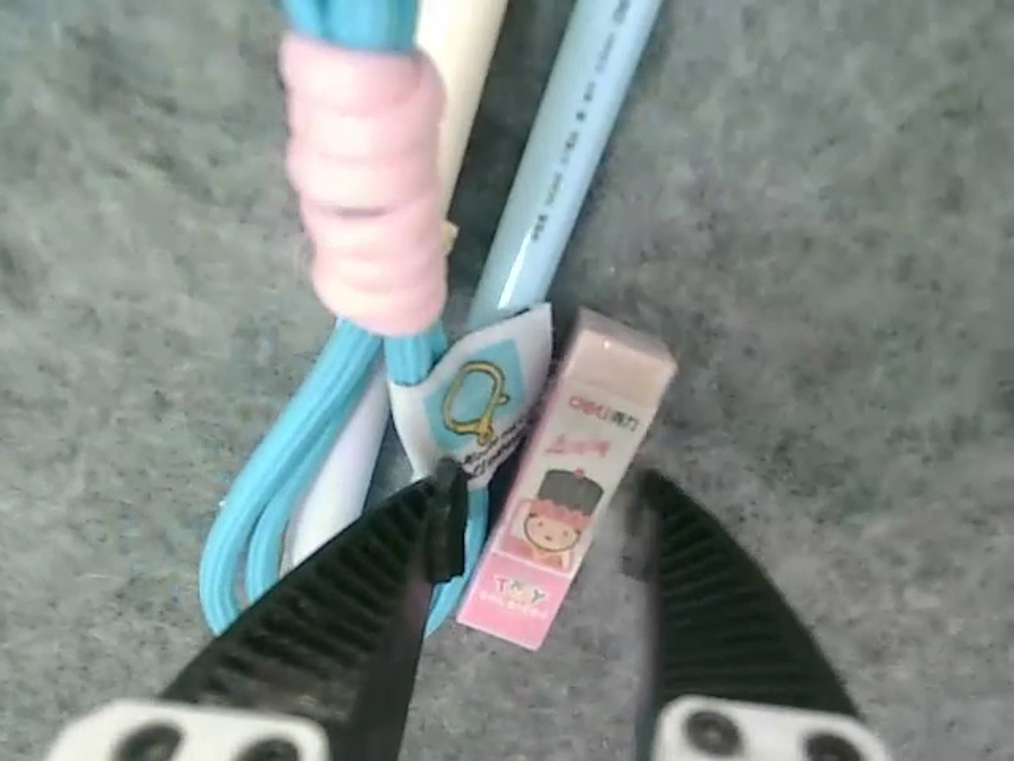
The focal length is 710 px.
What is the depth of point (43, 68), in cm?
10.9
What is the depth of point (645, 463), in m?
0.134
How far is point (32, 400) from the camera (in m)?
0.131
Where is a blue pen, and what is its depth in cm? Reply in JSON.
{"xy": [563, 159], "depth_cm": 10.8}
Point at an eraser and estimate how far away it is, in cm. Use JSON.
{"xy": [563, 478], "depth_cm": 12.6}
